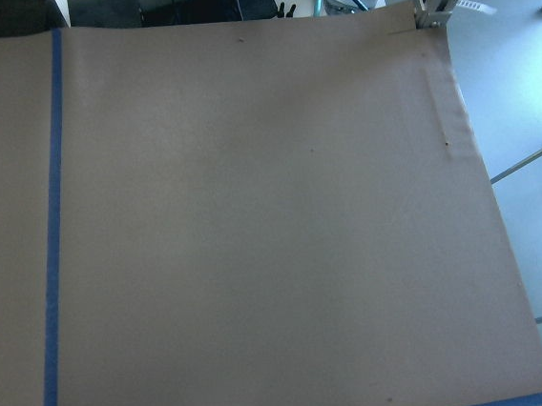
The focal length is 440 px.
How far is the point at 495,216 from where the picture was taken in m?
0.41

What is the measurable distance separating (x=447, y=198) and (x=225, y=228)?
8.23 inches

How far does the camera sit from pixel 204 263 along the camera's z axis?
0.38 metres

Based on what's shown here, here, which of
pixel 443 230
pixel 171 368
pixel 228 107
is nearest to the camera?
pixel 171 368

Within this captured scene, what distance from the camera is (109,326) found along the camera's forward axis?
355mm

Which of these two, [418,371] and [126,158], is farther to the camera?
[126,158]

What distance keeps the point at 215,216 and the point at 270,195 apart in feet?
0.18

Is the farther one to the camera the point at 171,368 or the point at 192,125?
the point at 192,125

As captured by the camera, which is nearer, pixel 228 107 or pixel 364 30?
pixel 228 107

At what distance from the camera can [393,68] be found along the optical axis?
460mm

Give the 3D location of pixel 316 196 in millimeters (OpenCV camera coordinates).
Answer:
(42, -6, 406)

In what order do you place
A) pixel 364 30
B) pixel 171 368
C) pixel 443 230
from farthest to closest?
pixel 364 30 > pixel 443 230 > pixel 171 368

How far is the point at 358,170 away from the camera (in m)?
0.42

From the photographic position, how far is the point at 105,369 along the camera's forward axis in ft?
1.13

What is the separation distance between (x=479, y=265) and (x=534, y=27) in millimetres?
1605

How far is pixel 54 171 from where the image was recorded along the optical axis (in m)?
0.40

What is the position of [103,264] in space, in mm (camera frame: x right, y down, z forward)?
(-141, 52, 373)

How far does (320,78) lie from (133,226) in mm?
234

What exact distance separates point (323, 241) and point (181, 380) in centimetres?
16.4

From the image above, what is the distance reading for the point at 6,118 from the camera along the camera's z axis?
16.30 inches

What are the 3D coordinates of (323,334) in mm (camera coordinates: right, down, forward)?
(44, 110, 363)

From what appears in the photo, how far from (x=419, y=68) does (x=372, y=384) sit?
0.32 metres

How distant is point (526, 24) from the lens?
160.9 centimetres
